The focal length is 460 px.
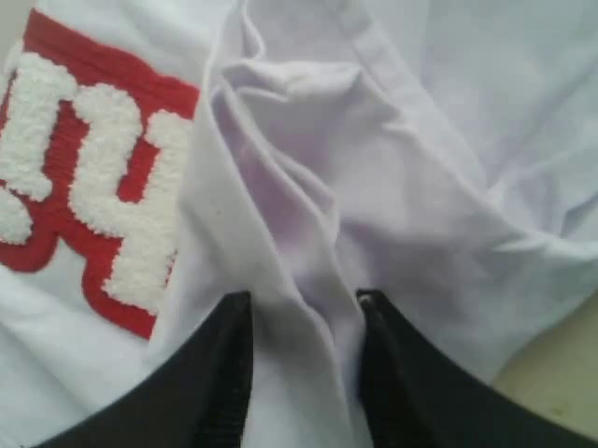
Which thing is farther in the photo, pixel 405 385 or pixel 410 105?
pixel 410 105

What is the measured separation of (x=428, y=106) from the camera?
12.4cm

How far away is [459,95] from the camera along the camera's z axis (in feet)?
0.410

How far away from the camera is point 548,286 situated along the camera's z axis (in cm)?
11.7

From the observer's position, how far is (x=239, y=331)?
113 mm

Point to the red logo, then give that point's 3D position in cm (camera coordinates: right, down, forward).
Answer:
(94,178), at (-6.4, -0.8, 14.6)

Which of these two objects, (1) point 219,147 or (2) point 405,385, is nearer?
(2) point 405,385

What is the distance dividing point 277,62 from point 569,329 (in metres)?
0.107

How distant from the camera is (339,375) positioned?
0.411 feet

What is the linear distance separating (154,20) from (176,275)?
0.077 metres

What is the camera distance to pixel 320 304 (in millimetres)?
127

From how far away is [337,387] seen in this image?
0.126 m

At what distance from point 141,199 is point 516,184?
0.109 meters

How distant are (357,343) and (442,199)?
0.045 m

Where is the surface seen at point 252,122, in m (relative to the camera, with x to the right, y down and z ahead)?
(-0.012, -0.022, 0.128)

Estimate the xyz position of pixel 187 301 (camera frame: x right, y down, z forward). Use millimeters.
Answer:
(-34, 30, 142)

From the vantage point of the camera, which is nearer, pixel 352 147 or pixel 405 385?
pixel 405 385

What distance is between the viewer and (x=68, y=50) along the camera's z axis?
14.1 cm
